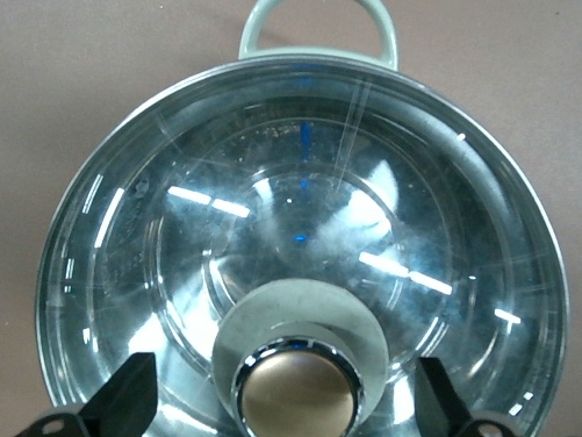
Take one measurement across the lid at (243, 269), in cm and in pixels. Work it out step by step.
Real size: about 23.3 cm
Endpoints: (41, 269), (562, 269)
Apparent size = 562 - 41 = 521 px
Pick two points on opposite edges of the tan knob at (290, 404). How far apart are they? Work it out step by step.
Real size: about 3.7 cm
Endpoints: (242, 414), (355, 391)
Apparent size = sqrt((355 - 242)^2 + (414 - 391)^2) = 115 px
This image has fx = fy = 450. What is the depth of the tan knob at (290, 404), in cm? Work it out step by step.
Distance = focal length * real size / apparent size = 450 * 3.7 / 115 = 14.5 cm
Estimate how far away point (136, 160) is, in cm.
20.5
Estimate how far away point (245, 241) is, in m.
0.29
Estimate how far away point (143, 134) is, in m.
0.20
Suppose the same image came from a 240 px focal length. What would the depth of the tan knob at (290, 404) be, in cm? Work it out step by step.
Distance = focal length * real size / apparent size = 240 * 3.7 / 115 = 7.7 cm
